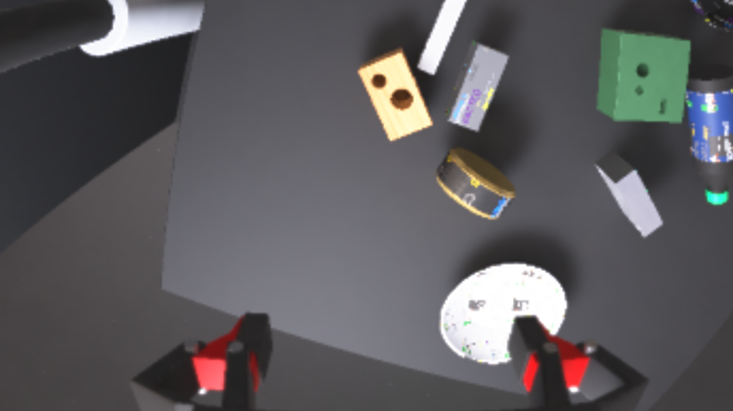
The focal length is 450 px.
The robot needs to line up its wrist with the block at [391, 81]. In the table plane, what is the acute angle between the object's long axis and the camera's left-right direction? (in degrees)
65
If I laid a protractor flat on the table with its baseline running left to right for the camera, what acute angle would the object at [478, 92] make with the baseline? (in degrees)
73
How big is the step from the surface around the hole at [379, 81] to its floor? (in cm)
3.1
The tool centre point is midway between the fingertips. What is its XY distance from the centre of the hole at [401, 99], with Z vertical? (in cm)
0.9
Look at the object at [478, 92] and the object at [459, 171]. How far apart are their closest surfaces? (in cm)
2.8
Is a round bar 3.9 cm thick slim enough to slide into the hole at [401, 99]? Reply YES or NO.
NO.
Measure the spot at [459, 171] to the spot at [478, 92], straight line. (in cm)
8.1
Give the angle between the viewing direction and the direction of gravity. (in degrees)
26
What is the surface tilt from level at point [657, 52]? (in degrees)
1
